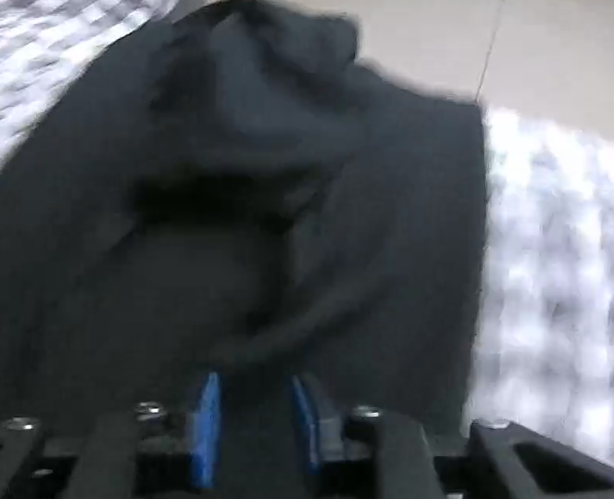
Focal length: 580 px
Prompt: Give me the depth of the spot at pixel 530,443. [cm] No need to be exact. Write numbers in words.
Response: eight centimetres

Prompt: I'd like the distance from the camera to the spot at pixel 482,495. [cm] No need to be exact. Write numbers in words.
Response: eight centimetres

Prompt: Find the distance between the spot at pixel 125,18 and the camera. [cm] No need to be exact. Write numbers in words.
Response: fifty-two centimetres

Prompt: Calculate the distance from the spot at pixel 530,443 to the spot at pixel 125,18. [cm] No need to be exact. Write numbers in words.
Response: fifty-five centimetres

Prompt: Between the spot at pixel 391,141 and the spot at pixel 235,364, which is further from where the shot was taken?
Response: the spot at pixel 391,141

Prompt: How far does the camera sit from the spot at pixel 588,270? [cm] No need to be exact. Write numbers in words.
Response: twenty-five centimetres

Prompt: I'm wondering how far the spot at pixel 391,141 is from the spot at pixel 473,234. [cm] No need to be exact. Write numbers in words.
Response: six centimetres

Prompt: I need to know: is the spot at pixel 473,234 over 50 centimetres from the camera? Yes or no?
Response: no

